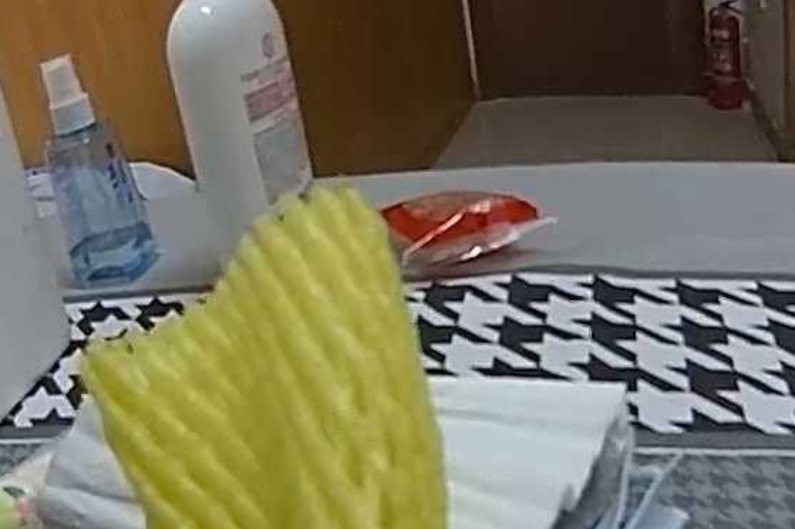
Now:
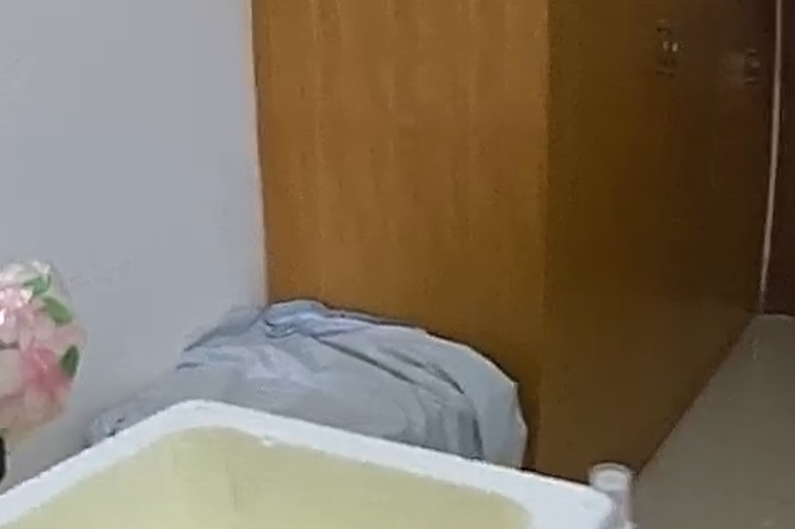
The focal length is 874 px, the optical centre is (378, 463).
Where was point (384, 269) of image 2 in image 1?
hidden
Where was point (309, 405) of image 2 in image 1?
hidden
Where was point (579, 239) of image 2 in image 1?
hidden
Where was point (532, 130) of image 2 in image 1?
out of view
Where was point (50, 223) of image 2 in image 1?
out of view
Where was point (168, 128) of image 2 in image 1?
out of view
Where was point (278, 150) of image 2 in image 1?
out of view
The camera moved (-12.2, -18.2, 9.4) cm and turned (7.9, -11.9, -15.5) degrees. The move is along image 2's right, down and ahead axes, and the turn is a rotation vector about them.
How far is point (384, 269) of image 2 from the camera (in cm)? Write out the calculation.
In image 1: hidden, so can't triangulate
Depth ≈ 155.4 cm
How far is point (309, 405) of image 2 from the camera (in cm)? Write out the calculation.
In image 1: hidden, so can't triangulate
Depth ≈ 134.8 cm
